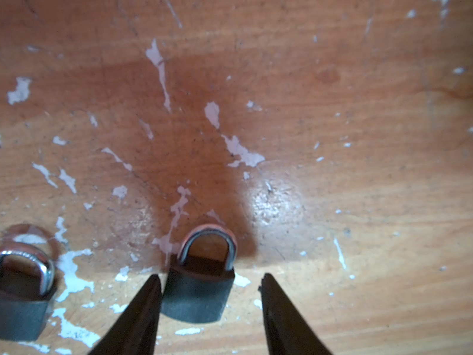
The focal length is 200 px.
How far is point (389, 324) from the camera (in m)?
0.125
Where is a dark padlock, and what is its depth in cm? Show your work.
Pixel: (199, 281)
Edges: (191, 323), (211, 224)
Apparent size = sqrt((211 - 191)^2 + (323 - 224)^2) = 101 px
True size: about 4.6 cm
Depth = focal length * true size / apparent size = 200 * 4.6 / 101 = 9.1 cm
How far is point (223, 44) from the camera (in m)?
0.073
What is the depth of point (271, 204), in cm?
9.4
